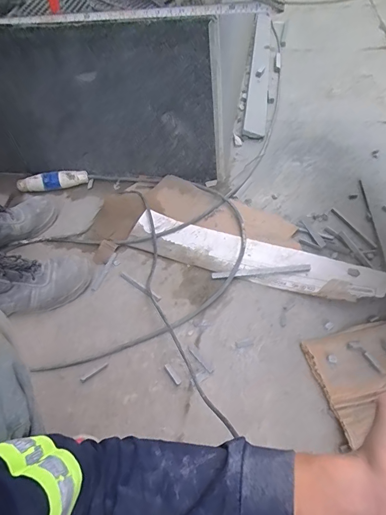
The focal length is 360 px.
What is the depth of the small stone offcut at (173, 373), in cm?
65.5
